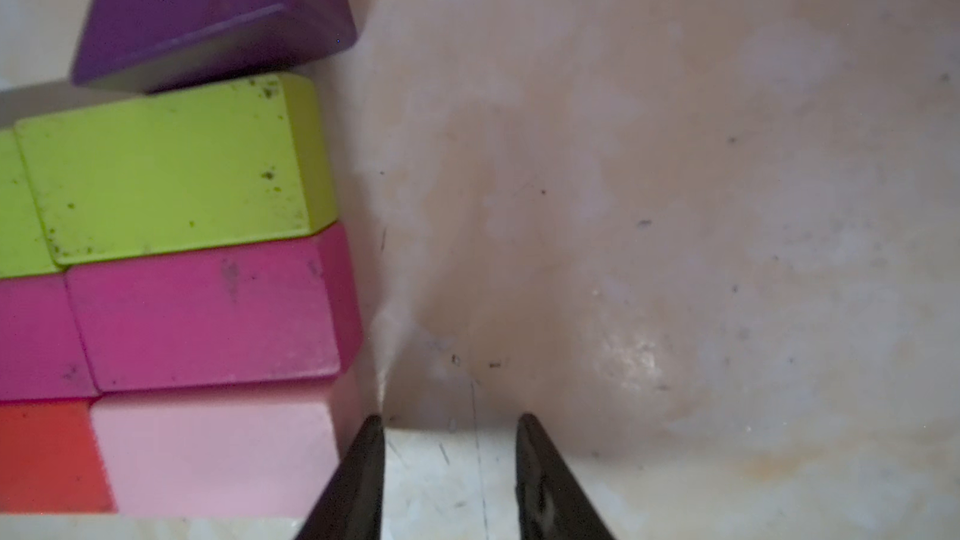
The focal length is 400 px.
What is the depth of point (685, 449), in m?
0.097
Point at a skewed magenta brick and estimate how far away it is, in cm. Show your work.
Pixel: (227, 315)
Edges: (84, 340), (355, 296)
Apparent size = sqrt((355 - 84)**2 + (340 - 296)**2) = 275 px
Actual size ~ 6.2 cm
Depth = focal length * actual size / apparent size = 400 * 6.2 / 275 = 9.0 cm
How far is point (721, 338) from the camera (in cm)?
9.1
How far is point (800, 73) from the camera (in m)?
0.080
